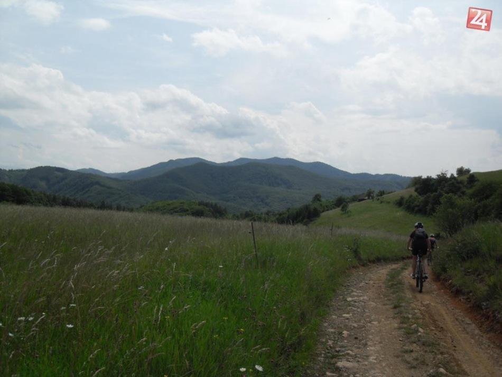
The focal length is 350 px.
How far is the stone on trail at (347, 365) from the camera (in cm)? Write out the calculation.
Edges: (336, 364), (356, 365)
Actual span ≈ 31.8 cm
Span in the image = √((356 - 336)² + (365 - 364)²) = 20 px
Distance = focal length · actual span / span in the image = 350 · 31.8 / 20 = 556.5 cm
